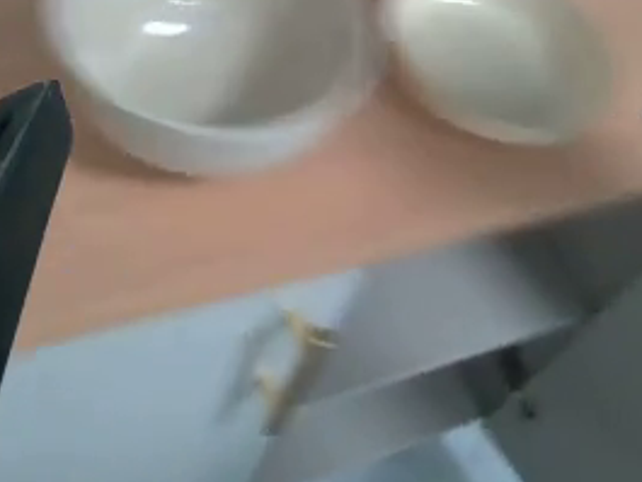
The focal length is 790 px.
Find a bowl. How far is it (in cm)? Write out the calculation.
Position in the image: (497, 47)
Edge pixels: (381, 8), (608, 99)
Size in the image = √((608 - 381)² + (99 - 8)²) = 245 px
Real size ≈ 14.2 cm
Distance = focal length × real size / size in the image = 790 × 14.2 / 245 = 45.8 cm
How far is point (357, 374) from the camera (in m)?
0.72
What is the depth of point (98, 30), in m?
0.35
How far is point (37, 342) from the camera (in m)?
0.28
